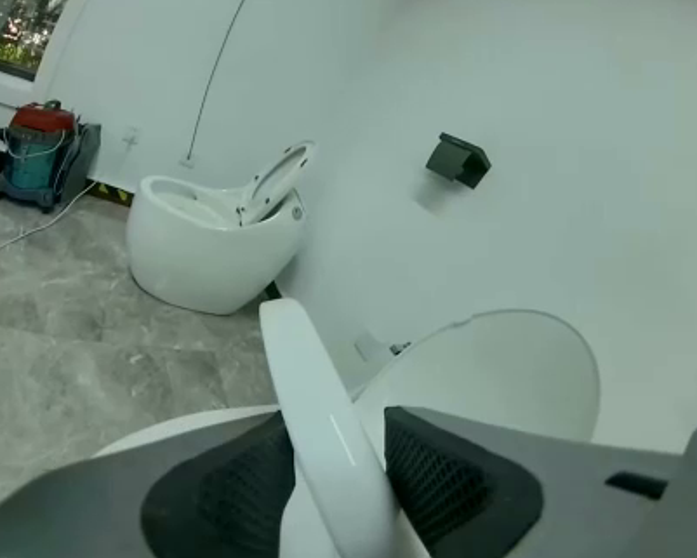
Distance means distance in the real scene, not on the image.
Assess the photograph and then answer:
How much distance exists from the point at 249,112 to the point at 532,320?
159.0cm

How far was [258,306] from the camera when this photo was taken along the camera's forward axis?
1305mm

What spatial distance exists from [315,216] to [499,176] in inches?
34.17

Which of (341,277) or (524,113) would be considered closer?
(524,113)

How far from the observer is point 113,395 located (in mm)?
538

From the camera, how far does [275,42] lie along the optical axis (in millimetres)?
1093

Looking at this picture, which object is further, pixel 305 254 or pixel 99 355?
pixel 305 254

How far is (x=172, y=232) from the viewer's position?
2.505ft

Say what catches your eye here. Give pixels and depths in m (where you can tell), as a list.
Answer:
- seat (310, 379)
- red canister (42, 150)
- lid (510, 379): 0.397 m

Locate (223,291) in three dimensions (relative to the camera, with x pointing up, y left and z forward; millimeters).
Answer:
(-48, 493, 972)

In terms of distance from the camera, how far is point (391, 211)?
1.02 metres

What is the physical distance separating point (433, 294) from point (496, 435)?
0.81 m

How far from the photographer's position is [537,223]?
2.176ft

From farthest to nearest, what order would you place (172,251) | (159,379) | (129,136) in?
1. (129,136)
2. (172,251)
3. (159,379)

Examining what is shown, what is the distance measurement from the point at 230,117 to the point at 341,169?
2.316 ft

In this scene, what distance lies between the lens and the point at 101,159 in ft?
3.27

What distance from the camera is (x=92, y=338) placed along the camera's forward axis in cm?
60.6

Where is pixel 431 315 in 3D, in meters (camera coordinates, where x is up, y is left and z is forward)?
(-0.118, -0.270, 0.830)
